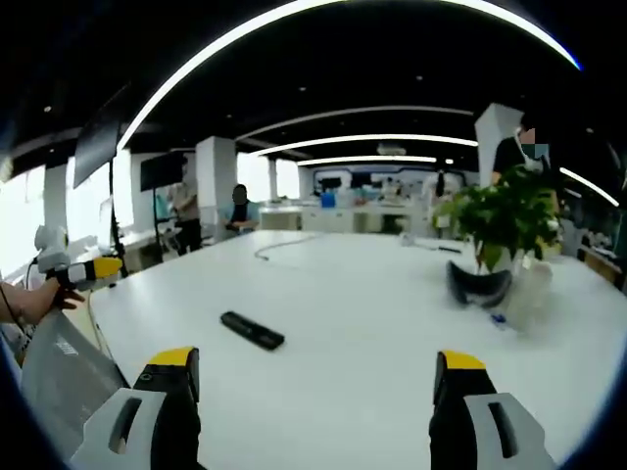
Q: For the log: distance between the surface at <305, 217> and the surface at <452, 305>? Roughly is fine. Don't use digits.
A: nine feet
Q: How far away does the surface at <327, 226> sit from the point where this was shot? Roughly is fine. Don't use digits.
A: nine feet
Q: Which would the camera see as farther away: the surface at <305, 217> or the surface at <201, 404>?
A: the surface at <305, 217>
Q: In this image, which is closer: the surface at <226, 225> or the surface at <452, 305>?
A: the surface at <452, 305>
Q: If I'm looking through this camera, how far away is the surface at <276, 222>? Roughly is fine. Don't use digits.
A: twelve feet
